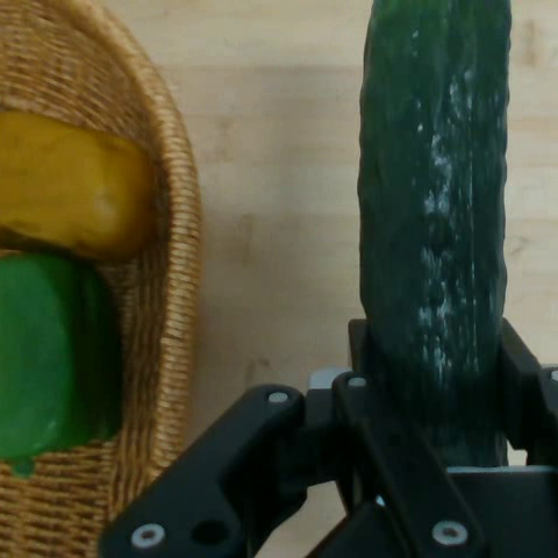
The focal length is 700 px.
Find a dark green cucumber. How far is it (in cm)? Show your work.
Location: (435, 92)
Edges: (361, 231), (504, 233)
Apparent size = sqrt((504 - 361)^2 + (233 - 231)^2) = 143 px
True size: about 3.4 cm
Distance from the camera = focal length * true size / apparent size = 700 * 3.4 / 143 = 16.6 cm
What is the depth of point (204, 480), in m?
0.114
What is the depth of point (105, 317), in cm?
29.4
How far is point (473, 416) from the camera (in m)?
0.164
